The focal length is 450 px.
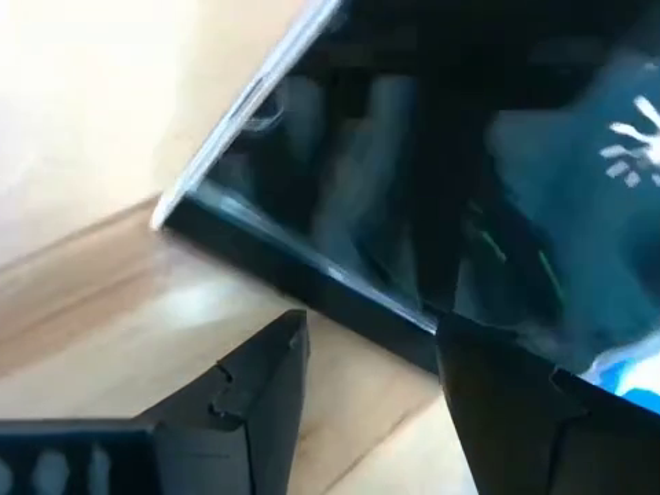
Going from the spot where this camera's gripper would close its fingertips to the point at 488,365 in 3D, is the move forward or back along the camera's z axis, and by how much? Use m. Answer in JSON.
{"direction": "back", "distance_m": 0.032}

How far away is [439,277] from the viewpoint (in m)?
0.130

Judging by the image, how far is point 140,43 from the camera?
0.355 ft

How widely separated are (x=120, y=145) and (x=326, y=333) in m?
0.072

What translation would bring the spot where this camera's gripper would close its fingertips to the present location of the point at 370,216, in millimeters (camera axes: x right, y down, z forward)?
(0, -29, 14)

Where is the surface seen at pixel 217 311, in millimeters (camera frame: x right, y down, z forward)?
(-29, 16, 114)

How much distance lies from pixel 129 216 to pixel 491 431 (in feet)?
0.293

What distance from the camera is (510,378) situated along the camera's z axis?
7.1 cm

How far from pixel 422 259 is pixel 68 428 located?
0.105 metres

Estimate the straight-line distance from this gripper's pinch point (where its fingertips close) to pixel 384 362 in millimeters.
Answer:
31

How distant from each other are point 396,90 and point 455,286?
0.192 feet

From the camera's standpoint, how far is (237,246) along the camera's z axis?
114 mm

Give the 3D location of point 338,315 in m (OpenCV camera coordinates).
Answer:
(0.003, 0.019, 0.126)

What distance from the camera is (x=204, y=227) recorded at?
11.1cm

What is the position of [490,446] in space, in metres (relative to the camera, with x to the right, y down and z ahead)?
(0.028, 0.035, 0.077)

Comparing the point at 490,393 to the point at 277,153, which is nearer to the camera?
the point at 490,393

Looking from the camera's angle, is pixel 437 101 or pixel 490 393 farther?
pixel 437 101

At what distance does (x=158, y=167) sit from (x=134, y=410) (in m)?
0.060

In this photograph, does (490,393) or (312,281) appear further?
(312,281)

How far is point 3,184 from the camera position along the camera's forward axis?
9.6 centimetres

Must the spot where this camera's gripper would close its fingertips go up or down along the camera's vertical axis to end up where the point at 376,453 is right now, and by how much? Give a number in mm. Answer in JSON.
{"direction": "down", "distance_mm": 44}

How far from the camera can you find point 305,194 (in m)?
0.119

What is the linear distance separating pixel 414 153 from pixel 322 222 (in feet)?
0.104

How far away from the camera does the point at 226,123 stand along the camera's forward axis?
0.114m

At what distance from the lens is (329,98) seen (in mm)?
117
